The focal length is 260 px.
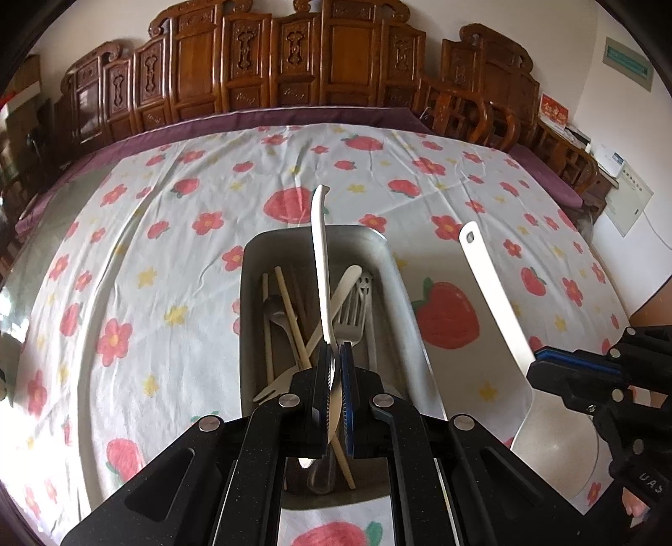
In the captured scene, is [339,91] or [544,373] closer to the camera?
[544,373]

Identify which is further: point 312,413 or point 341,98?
point 341,98

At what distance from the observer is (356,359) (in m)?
0.210

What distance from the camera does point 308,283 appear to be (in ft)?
0.815

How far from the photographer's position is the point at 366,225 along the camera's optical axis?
0.307 m

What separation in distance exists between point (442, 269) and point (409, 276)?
0.044 m

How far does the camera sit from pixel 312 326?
0.738 feet

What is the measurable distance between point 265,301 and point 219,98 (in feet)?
3.758

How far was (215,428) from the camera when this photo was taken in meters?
0.063

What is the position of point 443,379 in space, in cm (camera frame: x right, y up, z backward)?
(9.5, -8.3, -20.3)

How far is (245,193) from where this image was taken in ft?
1.086

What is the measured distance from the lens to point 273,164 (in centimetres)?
38.2

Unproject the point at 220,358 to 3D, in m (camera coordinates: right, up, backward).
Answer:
(-0.098, -0.062, -0.200)

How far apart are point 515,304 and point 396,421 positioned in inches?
10.73

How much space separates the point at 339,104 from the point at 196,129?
625 mm

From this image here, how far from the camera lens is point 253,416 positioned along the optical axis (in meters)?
0.070

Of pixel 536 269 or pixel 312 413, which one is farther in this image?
pixel 536 269

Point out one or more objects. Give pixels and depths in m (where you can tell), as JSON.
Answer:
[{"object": "pale spatula", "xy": [319, 261]}, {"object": "tablecloth", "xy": [168, 252], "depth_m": 0.262}, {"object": "dark spoon", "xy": [275, 309], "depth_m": 0.226}, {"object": "metal tray", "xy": [252, 256], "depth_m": 0.208}, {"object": "white spatula", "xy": [496, 303], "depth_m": 0.109}, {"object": "fork", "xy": [348, 332], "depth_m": 0.220}]
